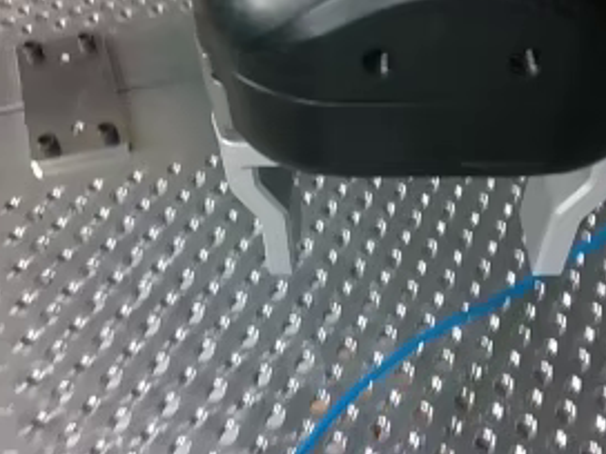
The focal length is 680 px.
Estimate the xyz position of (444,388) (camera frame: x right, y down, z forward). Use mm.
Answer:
(62, 71, 294)

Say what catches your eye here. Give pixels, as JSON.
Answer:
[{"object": "blue cable", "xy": [440, 332]}]

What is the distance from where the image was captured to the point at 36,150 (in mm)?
367

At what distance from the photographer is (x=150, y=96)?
40.2 centimetres

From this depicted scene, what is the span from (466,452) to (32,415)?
7.07 inches

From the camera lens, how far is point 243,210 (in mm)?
352

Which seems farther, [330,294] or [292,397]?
[330,294]

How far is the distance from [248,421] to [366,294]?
8.1cm

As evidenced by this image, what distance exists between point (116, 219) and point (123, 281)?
0.038m

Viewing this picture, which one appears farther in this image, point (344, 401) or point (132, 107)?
point (132, 107)

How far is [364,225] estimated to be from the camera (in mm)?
347

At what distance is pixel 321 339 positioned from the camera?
0.311 m

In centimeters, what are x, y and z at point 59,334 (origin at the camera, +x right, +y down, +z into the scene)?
(-10.7, 4.8, 31.0)

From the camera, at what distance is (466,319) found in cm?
31.2

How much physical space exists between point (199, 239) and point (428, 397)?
135 mm

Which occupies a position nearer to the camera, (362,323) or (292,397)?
(292,397)

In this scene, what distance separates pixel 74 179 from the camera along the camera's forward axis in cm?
36.4

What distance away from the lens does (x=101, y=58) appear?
414 millimetres
